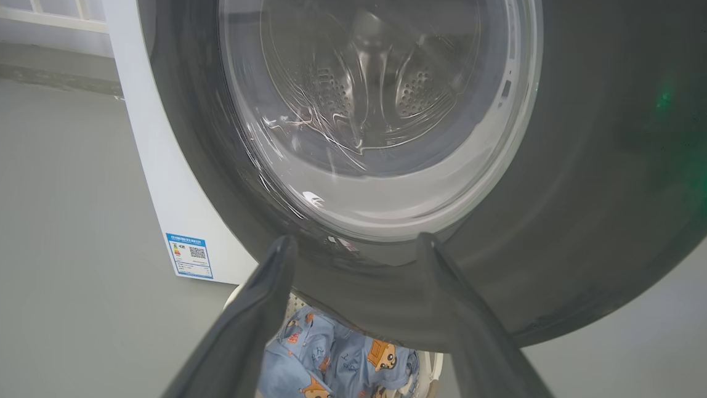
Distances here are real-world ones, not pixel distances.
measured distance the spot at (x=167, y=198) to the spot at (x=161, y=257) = 23cm
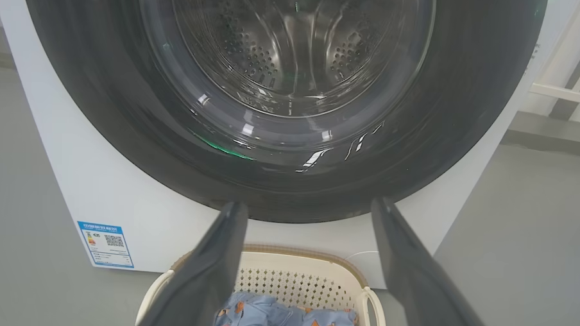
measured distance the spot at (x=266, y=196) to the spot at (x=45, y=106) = 28cm
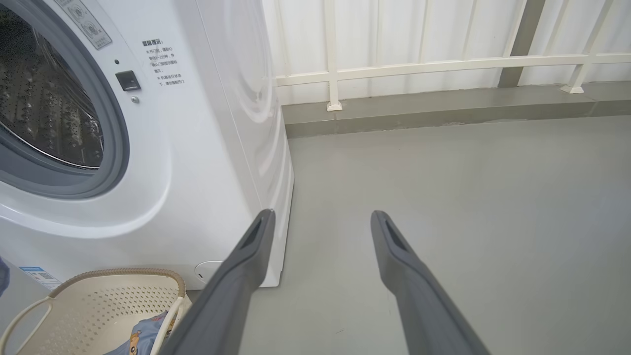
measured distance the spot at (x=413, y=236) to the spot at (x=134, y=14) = 64cm
